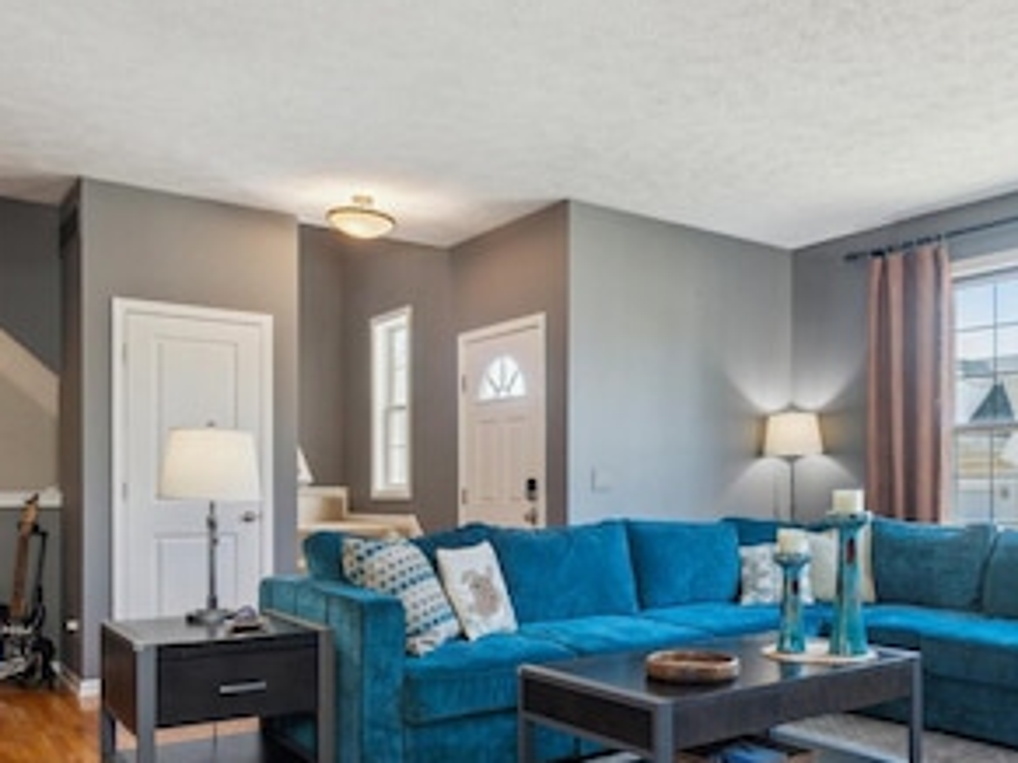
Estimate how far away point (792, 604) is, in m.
3.49
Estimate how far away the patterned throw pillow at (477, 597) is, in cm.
400.4
